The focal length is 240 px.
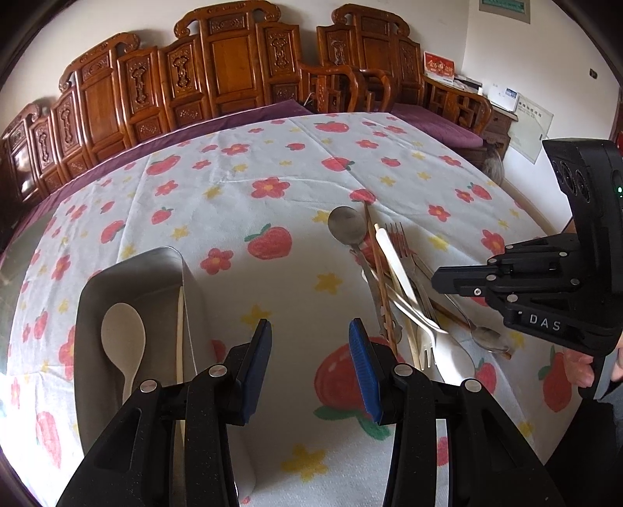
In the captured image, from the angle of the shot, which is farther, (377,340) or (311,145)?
(311,145)

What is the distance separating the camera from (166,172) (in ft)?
1.213

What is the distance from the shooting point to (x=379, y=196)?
310 millimetres

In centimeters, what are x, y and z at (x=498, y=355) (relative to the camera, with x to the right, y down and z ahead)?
(18.4, 8.8, 16.9)

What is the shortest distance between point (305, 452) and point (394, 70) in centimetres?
163.5

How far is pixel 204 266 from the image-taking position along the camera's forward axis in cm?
23.4

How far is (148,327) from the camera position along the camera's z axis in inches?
7.30

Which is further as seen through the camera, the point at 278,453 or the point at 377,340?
the point at 377,340

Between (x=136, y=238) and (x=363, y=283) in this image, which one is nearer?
(x=363, y=283)

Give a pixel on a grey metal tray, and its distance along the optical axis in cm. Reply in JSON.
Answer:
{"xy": [129, 269], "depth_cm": 17.4}

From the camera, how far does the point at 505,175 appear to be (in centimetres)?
123.8

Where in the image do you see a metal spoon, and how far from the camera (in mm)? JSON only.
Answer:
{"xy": [345, 230], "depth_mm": 262}

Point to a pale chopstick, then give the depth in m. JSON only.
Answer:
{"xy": [180, 332], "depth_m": 0.185}

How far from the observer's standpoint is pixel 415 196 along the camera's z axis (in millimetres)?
316

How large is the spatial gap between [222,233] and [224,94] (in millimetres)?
1028

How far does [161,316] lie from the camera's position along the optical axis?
19.4cm

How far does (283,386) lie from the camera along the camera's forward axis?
0.165 metres

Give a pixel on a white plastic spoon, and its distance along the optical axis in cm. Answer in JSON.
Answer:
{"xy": [401, 269], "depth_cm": 21.2}

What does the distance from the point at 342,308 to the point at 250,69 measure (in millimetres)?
1196

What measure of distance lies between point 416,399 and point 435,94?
1.618 m

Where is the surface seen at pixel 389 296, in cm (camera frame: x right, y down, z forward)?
(7.2, 2.9, 21.1)
